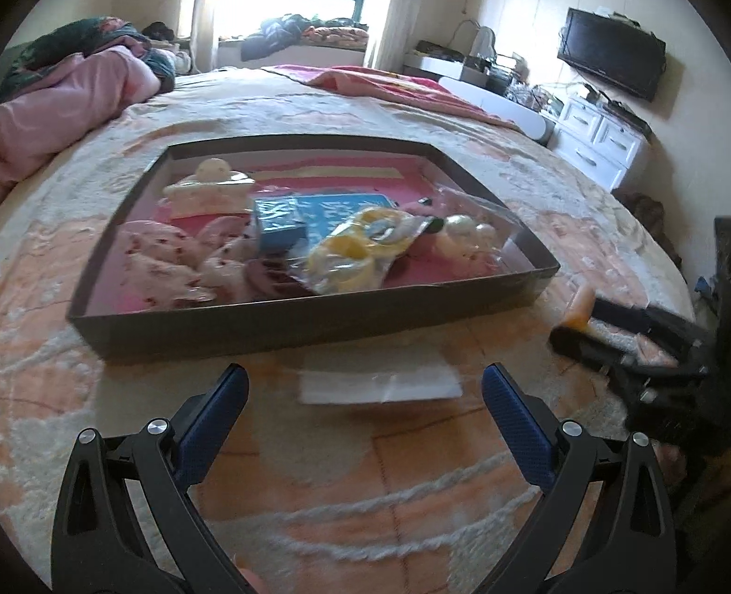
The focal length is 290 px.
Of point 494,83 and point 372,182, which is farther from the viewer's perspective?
point 494,83

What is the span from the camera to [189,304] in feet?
0.35

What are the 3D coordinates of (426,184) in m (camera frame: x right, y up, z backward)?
(0.070, 0.127, -0.305)

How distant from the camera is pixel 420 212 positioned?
0.19m

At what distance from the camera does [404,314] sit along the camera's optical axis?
14.3 cm

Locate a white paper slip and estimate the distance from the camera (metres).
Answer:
(380, 385), 0.114 metres

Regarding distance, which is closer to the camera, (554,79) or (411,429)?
(411,429)

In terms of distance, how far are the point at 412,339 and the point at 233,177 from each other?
0.582ft

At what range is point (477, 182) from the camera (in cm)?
24.7

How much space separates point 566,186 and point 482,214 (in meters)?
0.47

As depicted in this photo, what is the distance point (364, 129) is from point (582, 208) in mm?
415

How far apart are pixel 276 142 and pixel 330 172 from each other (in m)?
0.07

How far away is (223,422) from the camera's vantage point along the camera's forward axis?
0.08m

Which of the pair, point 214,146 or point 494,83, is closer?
point 214,146

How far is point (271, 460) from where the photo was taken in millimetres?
99

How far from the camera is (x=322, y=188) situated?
251mm

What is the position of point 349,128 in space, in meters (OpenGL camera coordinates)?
(-0.026, 0.272, -0.411)

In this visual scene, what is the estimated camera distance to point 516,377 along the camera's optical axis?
0.14 m
